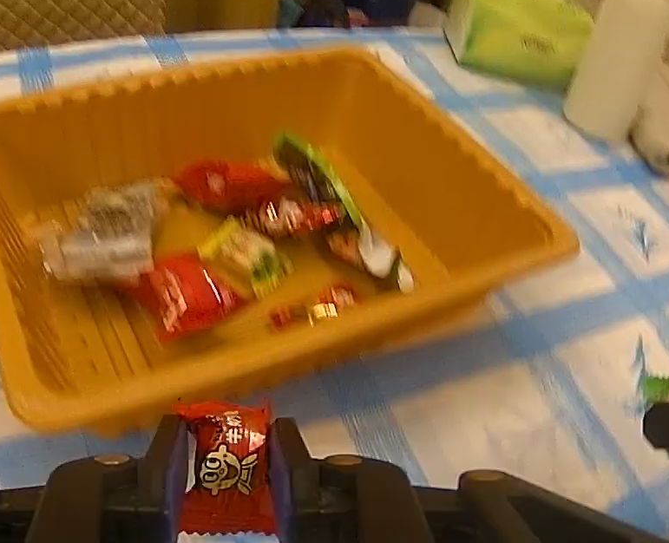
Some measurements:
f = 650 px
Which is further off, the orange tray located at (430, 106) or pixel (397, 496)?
the orange tray located at (430, 106)
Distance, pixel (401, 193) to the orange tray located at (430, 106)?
5.8 centimetres
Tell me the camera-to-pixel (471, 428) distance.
30.5 centimetres
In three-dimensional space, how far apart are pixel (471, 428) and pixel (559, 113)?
38.1 centimetres
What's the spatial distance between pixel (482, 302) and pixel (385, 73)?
16.0 centimetres
